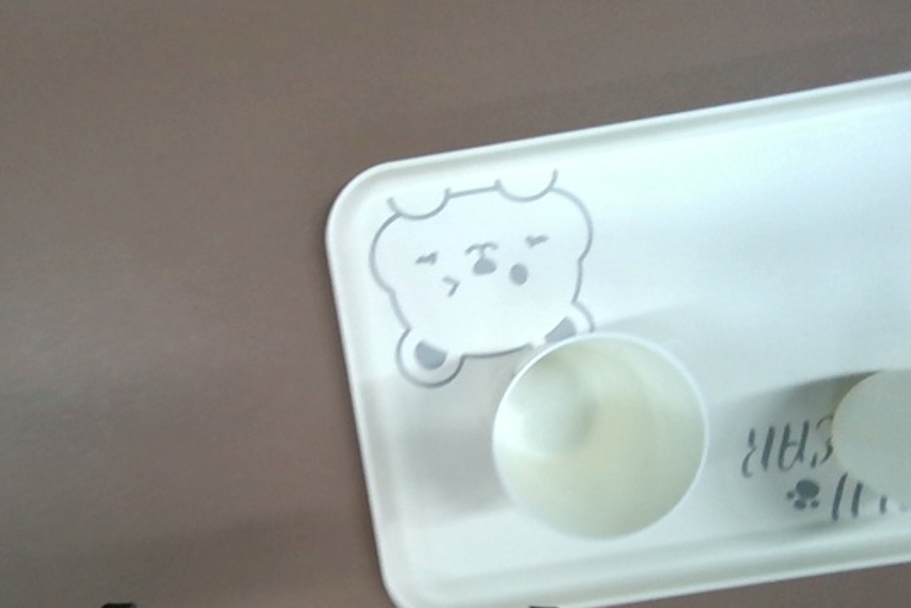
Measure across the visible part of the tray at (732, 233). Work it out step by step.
True size: about 22.3 cm
Edge pixels: (612, 126), (690, 592)
Apparent size = sqrt((690 - 612)^2 + (592 - 126)^2) = 472 px
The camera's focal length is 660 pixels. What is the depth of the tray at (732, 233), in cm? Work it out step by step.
Depth = focal length * true size / apparent size = 660 * 22.3 / 472 = 31.2 cm
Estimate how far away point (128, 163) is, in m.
0.31
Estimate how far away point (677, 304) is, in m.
0.31
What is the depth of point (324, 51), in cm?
30.0
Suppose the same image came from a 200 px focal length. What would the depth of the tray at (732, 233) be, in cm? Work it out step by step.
Depth = focal length * true size / apparent size = 200 * 22.3 / 472 = 9.4 cm
